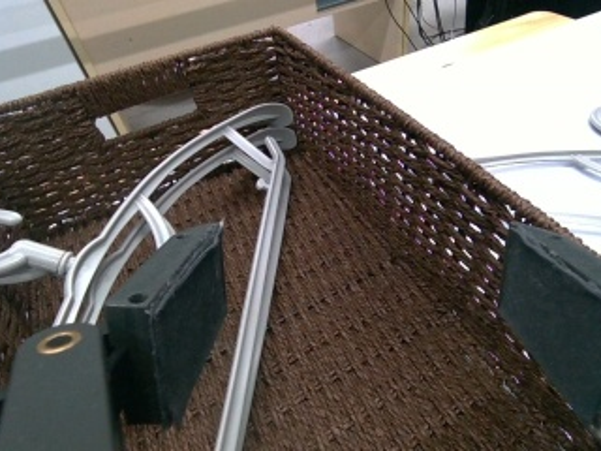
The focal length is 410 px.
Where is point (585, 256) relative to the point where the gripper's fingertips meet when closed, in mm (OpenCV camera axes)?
(42, -1, -34)

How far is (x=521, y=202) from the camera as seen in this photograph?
168 mm

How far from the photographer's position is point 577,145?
0.37m

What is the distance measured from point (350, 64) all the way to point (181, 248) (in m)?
1.93

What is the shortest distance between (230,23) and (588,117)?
1.22 m

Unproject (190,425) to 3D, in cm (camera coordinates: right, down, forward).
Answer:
(-6.3, 11.5, 23.7)

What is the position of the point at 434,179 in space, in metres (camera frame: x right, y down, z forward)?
(0.073, -0.025, 0.216)

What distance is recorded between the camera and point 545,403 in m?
0.20

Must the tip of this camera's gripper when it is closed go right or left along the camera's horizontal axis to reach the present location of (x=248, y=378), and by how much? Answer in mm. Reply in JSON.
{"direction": "left", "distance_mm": 45}

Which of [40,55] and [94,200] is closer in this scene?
[94,200]

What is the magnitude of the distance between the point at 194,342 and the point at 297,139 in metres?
0.33

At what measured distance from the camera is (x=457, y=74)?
48.7 centimetres

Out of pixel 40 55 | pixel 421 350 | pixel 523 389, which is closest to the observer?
pixel 523 389

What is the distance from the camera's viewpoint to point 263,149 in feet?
1.27

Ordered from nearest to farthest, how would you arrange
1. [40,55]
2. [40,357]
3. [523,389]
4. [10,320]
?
[40,357]
[523,389]
[10,320]
[40,55]

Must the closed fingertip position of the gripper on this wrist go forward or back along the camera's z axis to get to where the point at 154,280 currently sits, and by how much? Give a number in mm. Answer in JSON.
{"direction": "back", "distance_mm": 37}

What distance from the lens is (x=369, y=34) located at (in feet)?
5.98

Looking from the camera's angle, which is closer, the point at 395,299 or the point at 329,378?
the point at 329,378

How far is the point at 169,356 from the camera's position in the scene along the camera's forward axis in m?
0.07

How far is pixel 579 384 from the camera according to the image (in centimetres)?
7.4

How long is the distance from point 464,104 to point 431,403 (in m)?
0.34

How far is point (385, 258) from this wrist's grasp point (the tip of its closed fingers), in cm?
19.1

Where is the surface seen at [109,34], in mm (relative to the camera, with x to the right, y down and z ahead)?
(-565, -567, 1232)

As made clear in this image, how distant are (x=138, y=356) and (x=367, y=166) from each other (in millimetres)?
236

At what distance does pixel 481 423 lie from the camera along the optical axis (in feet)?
0.70

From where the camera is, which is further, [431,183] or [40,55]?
[40,55]

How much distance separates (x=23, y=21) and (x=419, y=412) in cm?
134.4
